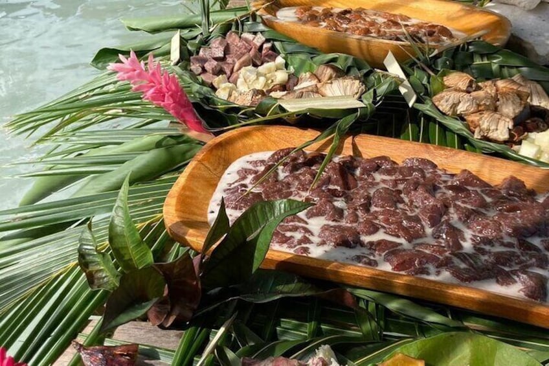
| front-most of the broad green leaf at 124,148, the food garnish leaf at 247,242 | food garnish leaf |
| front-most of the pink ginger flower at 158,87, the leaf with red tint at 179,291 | leaf with red tint |
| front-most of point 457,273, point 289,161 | point 457,273 |
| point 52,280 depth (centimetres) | 100.8 |
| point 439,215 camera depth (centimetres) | 102.6 |
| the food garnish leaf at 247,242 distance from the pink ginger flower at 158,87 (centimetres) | 22.8 |
